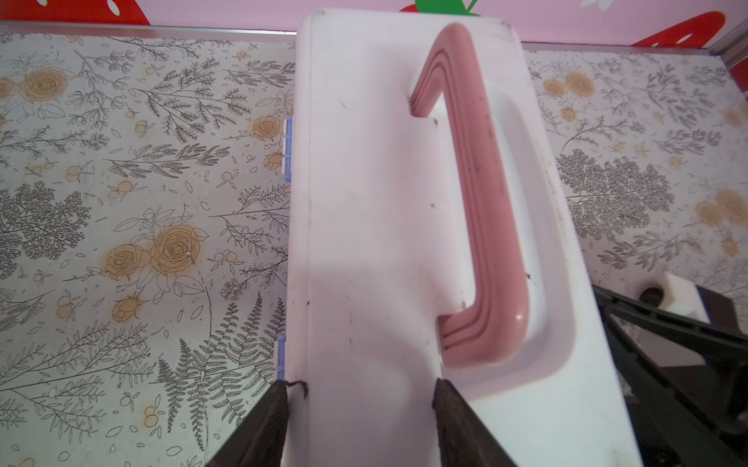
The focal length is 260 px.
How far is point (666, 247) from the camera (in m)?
0.285
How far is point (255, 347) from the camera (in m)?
0.216
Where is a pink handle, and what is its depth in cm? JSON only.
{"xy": [481, 333], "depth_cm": 7.5}
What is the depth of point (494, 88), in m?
0.130
